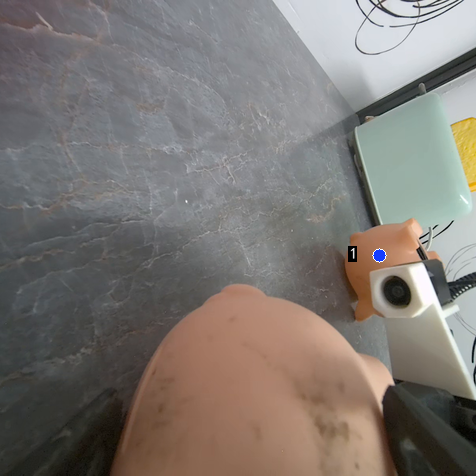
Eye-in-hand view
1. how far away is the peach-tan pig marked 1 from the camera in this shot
Approx. 324 mm.
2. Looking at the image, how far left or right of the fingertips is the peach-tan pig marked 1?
Right by 157 mm.
